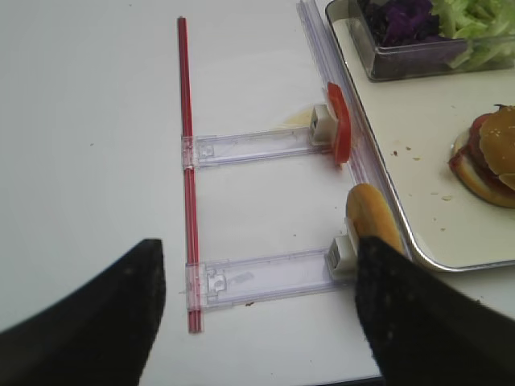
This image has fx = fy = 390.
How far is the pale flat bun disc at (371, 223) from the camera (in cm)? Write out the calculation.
Actual size ≈ 2.8 cm
Edge pixels: (356, 232), (391, 212)
Size in pixels = √((391 - 356)² + (232 - 212)²) = 40 px
Distance from the camera = focal length · actual size / size in pixels = 390 · 2.8 / 40 = 27.3 cm
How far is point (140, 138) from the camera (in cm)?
39.2
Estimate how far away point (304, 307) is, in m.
0.305
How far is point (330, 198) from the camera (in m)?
0.356
